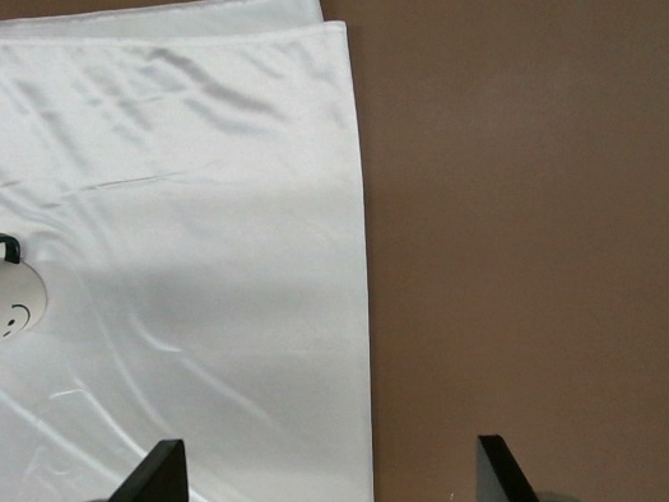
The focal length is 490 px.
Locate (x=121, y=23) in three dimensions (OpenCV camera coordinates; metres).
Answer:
(-0.215, -0.231, 0.517)

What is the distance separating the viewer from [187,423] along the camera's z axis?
596 millimetres

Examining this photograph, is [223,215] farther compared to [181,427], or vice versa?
[181,427]

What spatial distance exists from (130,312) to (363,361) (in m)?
0.273

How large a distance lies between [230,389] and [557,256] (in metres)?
0.395

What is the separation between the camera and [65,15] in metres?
0.524

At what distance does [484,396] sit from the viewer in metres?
0.539

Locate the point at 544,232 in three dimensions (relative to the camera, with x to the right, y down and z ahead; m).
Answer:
(0.217, -0.019, 0.496)

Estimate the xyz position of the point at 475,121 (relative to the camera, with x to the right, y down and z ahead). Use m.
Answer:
(0.141, -0.129, 0.487)

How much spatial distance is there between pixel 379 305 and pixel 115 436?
0.368 metres

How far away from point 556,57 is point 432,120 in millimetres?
131

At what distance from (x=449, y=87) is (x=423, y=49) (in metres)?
0.044

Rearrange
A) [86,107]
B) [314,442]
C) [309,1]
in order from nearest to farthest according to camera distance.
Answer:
[309,1] → [86,107] → [314,442]

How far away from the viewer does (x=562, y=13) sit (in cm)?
45.7

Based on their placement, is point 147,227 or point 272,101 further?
point 147,227

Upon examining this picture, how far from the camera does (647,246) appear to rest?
1.587 ft

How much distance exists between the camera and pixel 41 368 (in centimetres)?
60.9

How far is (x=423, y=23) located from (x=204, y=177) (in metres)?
0.272

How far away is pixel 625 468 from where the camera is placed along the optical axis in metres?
0.531

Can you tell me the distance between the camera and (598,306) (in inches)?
19.77

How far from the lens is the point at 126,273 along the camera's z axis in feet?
1.869

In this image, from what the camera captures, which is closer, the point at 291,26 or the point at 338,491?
the point at 291,26

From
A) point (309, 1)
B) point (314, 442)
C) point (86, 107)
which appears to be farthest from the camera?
point (314, 442)
